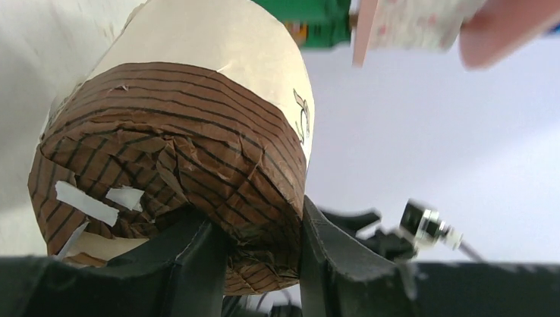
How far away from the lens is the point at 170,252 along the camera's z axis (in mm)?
79

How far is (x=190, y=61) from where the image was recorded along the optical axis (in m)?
0.11

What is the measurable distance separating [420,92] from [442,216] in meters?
0.30

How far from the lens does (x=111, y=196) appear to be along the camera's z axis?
0.350ft

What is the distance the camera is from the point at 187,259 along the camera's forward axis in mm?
73

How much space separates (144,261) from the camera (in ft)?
0.23

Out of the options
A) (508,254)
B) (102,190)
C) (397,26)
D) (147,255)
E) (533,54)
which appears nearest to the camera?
(147,255)

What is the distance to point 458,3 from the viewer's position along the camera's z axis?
0.35 metres

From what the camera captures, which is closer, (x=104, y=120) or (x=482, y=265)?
(x=482, y=265)

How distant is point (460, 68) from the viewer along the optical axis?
0.76m

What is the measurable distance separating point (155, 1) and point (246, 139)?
0.09 metres

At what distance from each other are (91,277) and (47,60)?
20.1cm

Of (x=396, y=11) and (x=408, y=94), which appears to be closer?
(x=396, y=11)

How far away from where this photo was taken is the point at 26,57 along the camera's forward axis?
0.18 meters

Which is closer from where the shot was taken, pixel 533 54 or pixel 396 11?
pixel 396 11

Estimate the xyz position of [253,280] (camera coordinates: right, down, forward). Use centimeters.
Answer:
(-1.1, 5.0, 13.3)

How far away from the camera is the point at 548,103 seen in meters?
0.73

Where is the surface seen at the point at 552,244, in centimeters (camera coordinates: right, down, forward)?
(62.7, 19.9, 75.8)

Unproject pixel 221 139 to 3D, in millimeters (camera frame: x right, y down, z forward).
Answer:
(-17, -6, 98)

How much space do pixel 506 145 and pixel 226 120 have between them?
84.5 cm

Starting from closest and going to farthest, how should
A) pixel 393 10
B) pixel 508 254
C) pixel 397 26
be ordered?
pixel 393 10 → pixel 397 26 → pixel 508 254

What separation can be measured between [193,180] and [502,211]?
874 millimetres

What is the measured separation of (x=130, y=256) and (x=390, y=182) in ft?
2.61
